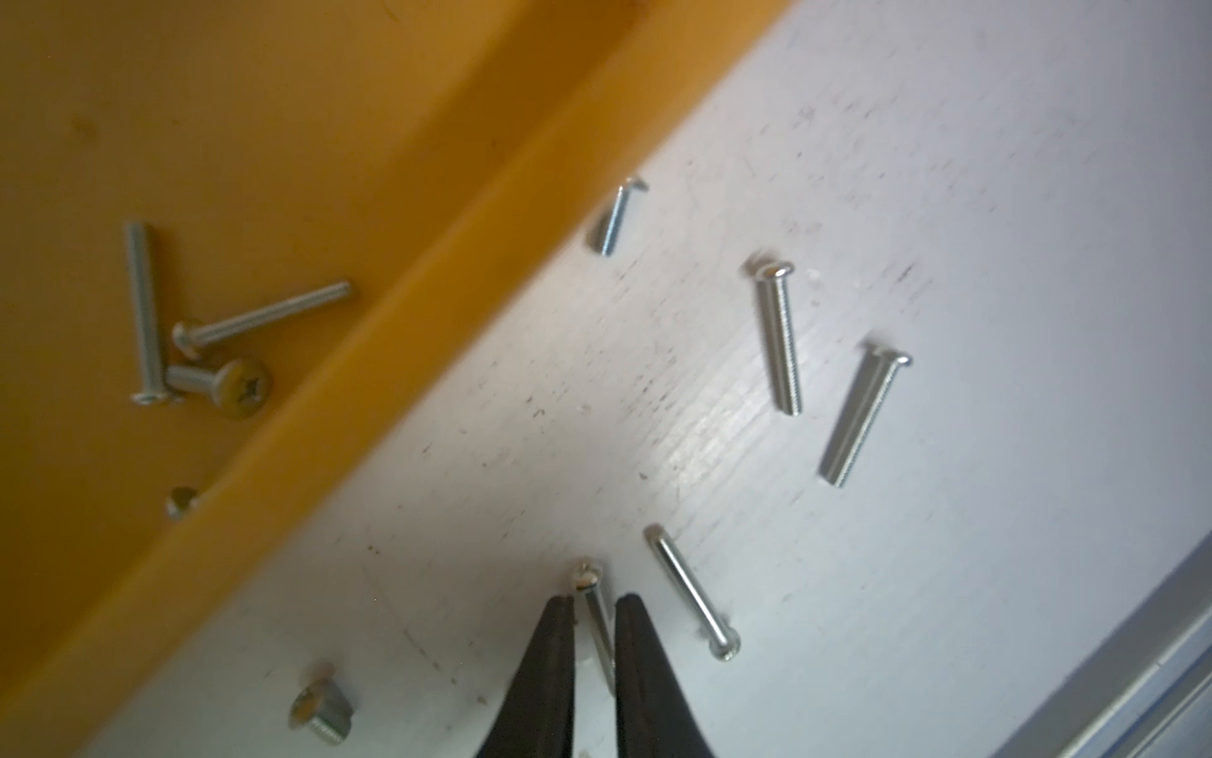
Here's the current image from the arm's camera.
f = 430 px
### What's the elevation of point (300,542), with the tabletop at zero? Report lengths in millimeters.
Roughly 0 mm.

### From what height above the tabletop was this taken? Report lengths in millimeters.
Roughly 94 mm.

